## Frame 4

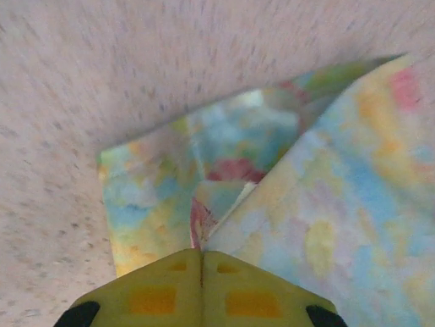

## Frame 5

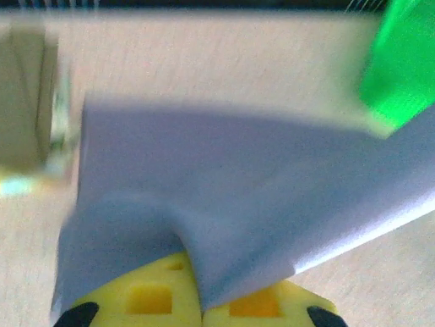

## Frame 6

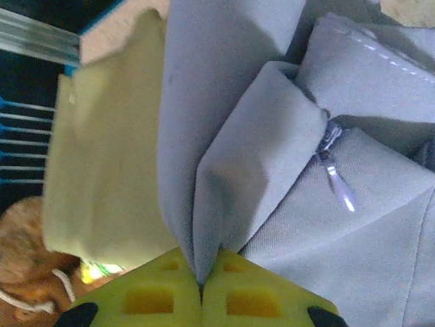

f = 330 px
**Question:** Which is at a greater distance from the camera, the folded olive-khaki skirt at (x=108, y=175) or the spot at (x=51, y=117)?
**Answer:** The spot at (x=51, y=117).

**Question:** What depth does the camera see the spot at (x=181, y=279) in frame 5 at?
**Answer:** About 7 cm.

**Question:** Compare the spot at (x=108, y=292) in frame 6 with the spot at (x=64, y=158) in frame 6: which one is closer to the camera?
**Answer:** The spot at (x=108, y=292) in frame 6.

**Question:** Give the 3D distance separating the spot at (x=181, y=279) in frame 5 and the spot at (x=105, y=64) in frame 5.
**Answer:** About 45 cm.

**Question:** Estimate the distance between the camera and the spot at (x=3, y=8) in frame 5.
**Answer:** About 47 cm.

